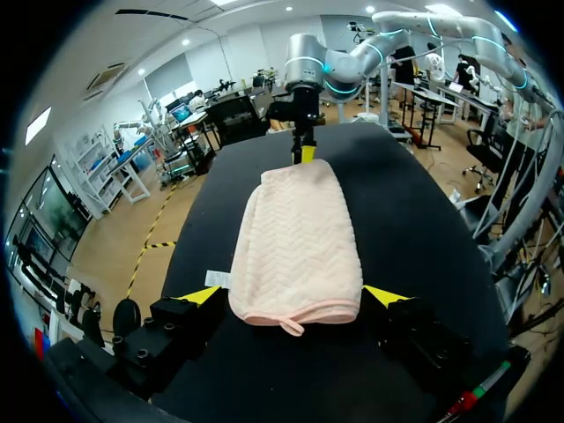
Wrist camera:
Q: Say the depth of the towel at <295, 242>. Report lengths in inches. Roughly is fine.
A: 12 in.
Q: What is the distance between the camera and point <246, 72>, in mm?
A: 3064 mm.
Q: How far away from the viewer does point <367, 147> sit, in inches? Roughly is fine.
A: 21 in.
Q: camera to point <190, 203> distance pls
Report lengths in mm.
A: 1791 mm.
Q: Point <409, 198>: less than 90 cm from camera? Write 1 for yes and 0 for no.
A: 1
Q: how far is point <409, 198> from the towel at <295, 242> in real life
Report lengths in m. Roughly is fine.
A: 0.28 m.
